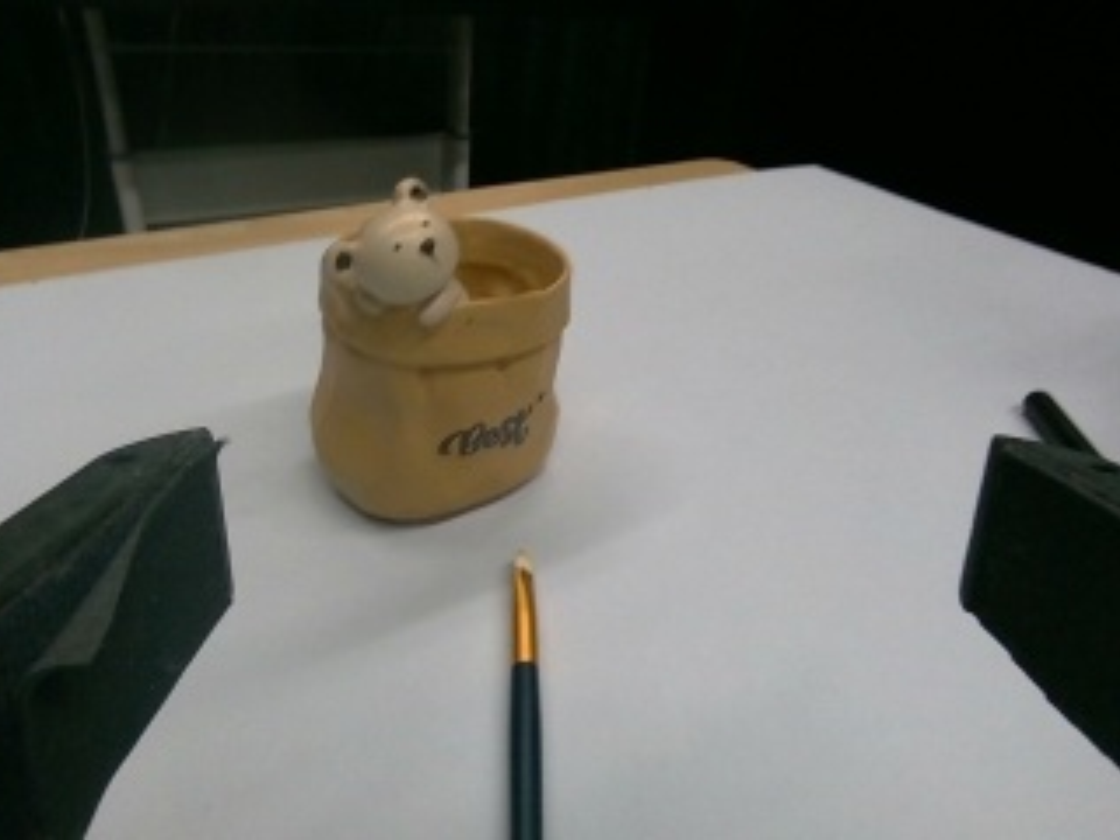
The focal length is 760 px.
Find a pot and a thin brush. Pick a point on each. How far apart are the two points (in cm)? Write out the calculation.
Pot: at (439, 397), depth ≈ 22.0 cm
Thin brush: at (526, 698), depth ≈ 19.1 cm
Gap in the image plane ≈ 8.1 cm
Depth gap = 22.0 − 19.1 = 2.9 cm
Distance = √(gap in the image plane² + depth gap²) = √(8.1² + 2.9²) = 8.6 cm
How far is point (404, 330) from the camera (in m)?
0.21
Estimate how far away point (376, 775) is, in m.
0.18
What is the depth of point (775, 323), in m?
0.39
